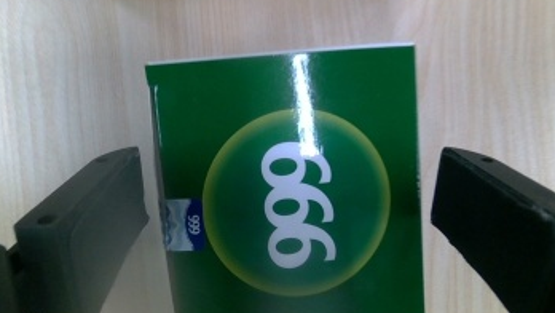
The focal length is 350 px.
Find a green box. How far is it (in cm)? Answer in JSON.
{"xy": [287, 126], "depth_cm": 9.8}
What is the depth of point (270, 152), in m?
0.10
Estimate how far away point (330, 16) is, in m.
0.17
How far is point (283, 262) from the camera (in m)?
0.10
